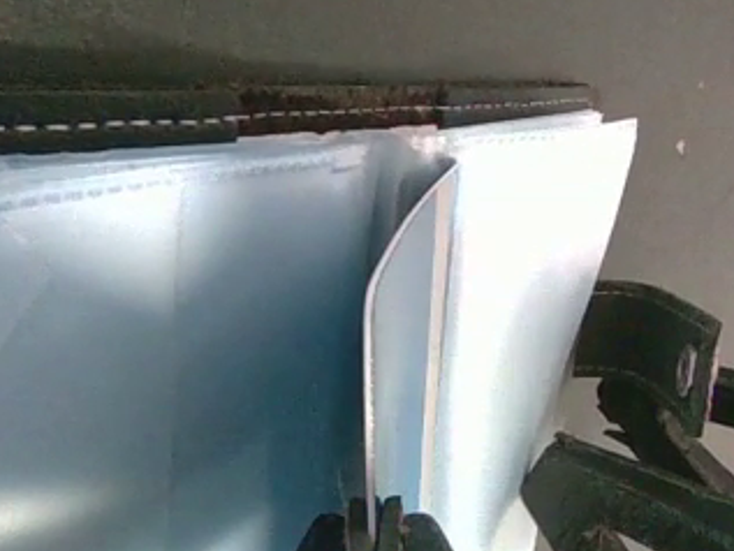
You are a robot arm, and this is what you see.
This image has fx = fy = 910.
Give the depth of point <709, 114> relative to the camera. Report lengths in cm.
about 24.2 centimetres

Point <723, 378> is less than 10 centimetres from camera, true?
nope

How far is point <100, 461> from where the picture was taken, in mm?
about 86 millimetres

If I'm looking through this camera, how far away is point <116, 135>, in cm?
about 9.1 centimetres

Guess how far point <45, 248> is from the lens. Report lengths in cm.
about 7.4 centimetres

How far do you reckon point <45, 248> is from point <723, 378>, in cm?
about 15.4 centimetres

